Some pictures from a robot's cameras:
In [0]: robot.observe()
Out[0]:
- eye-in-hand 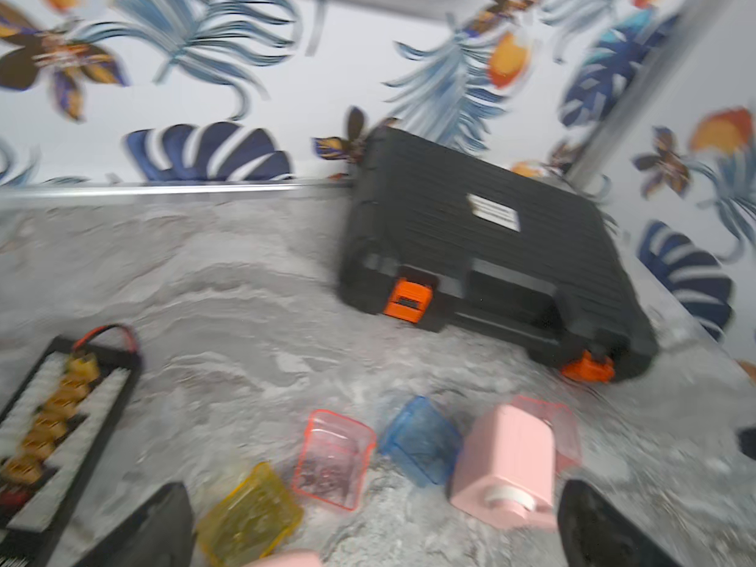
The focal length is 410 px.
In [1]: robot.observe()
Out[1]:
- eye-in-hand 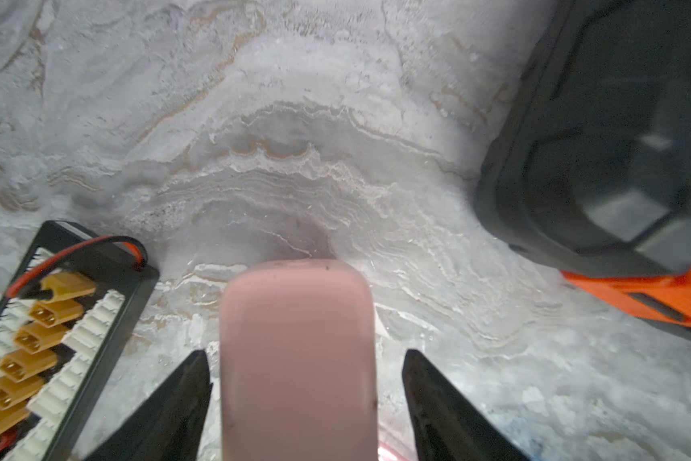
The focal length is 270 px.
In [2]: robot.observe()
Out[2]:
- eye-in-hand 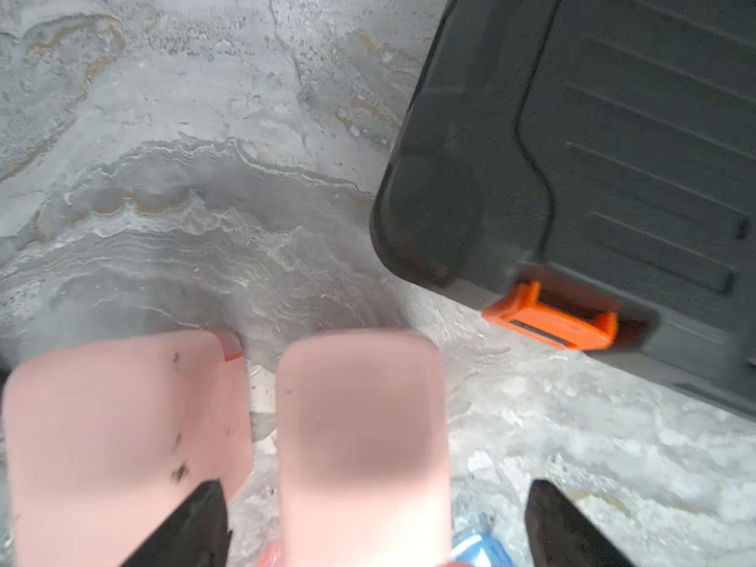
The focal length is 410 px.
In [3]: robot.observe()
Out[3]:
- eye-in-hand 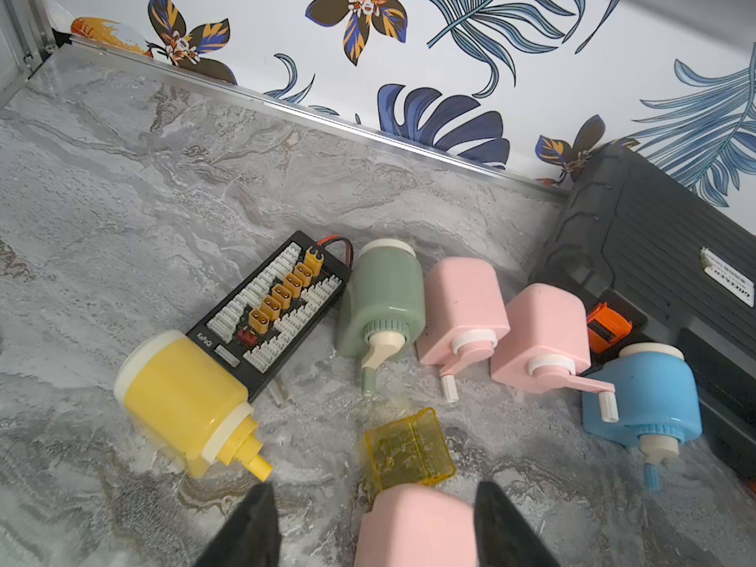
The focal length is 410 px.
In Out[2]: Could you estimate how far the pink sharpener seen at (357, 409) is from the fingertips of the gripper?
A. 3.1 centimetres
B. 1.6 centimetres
A.
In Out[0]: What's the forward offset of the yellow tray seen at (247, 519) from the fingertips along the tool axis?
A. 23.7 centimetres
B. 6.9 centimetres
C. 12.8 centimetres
C.
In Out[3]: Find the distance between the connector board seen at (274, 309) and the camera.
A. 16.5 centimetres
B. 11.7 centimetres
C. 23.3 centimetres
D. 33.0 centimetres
D.
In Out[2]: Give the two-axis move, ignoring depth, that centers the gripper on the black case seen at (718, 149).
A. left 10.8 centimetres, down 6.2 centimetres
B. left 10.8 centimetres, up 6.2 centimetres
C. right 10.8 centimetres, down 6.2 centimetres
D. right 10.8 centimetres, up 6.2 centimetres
D.
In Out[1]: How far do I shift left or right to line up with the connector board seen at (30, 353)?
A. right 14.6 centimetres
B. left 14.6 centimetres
B.
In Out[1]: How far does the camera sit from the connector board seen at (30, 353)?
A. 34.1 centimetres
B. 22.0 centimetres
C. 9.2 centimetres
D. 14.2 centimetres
D.
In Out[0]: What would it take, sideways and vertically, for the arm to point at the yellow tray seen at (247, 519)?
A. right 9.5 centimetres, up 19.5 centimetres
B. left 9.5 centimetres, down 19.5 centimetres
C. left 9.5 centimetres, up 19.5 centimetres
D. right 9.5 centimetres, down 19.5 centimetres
B.
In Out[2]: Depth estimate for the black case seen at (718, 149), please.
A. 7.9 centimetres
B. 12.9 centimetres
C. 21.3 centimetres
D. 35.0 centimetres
B.
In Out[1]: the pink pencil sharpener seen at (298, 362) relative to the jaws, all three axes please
Left 0.3 centimetres, up 1.0 centimetres, back 0.6 centimetres
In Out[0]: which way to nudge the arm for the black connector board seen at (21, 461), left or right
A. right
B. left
B.
